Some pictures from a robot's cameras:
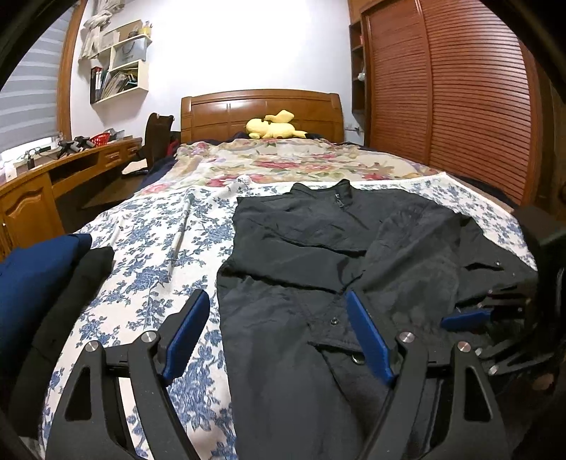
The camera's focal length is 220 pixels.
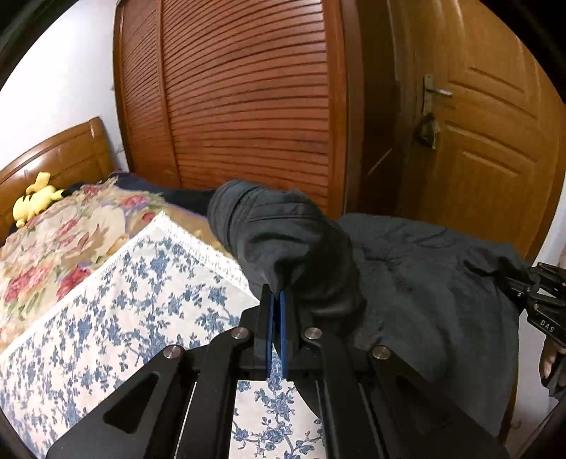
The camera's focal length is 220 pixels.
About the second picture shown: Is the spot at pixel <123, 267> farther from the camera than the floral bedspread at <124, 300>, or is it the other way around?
the spot at pixel <123, 267>
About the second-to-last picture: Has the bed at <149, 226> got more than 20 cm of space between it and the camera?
yes
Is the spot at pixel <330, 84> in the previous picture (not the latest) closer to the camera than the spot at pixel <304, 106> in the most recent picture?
no
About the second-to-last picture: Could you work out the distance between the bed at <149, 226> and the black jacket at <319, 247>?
34.3 cm
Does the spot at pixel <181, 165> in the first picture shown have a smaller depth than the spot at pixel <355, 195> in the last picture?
no
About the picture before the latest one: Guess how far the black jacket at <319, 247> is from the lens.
31.7 cm
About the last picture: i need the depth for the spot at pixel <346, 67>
29.8 cm
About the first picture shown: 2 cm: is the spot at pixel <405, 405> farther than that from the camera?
yes
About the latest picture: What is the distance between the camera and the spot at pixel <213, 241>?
41.9 cm
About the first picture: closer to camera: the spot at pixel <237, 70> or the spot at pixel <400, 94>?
the spot at pixel <400, 94>
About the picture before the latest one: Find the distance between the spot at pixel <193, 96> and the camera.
146.9 cm
